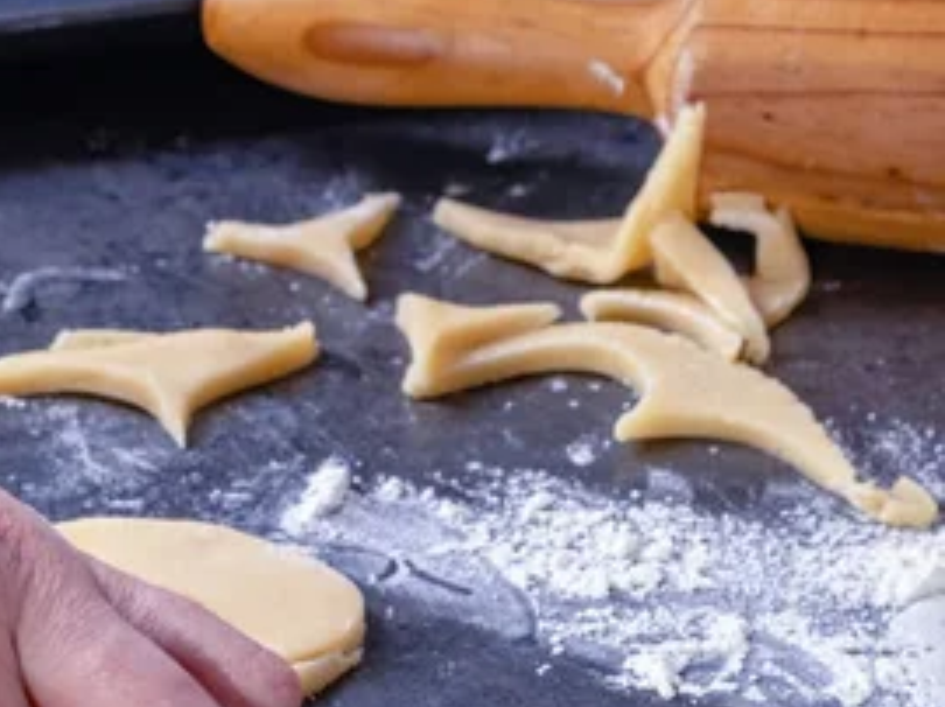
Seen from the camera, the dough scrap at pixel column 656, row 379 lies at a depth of 77.0 cm.
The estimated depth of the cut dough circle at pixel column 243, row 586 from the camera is 70.9 cm.
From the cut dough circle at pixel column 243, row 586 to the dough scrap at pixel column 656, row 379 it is 10.0 cm.
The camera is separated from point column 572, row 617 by 71.7 cm.
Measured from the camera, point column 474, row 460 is 75.9 cm away.
